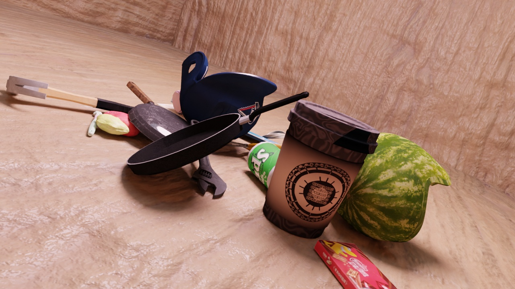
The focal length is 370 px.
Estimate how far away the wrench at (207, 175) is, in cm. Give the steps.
Opposite edges: (199, 159), (222, 195)
Real span across the line of sight: about 9.4 cm
Span in pixels = sqrt((222 - 199)^2 + (195 - 159)^2) = 43 px
Distance = focal length * real span / span in pixels = 370 * 9.4 / 43 = 80.9 cm
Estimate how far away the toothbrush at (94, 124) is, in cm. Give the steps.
Opposite edges: (98, 110), (88, 136)
Real span across the line of sight: about 6.2 cm
Span in pixels = sqrt((98 - 88)^2 + (136 - 110)^2) = 28 px
Distance = focal length * real span / span in pixels = 370 * 6.2 / 28 = 81.9 cm
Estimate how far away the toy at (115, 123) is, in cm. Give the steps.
Opposite edges: (96, 124), (138, 130)
Real span across the line of sight: about 9.8 cm
Span in pixels = sqrt((138 - 96)^2 + (130 - 124)^2) = 42 px
Distance = focal length * real span / span in pixels = 370 * 9.8 / 42 = 86.3 cm
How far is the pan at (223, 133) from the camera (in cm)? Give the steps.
Opposite edges: (131, 170), (308, 92)
Real span across the line of sight: about 35.8 cm
Span in pixels = sqrt((308 - 131)^2 + (170 - 92)^2) = 193 px
Distance = focal length * real span / span in pixels = 370 * 35.8 / 193 = 68.6 cm
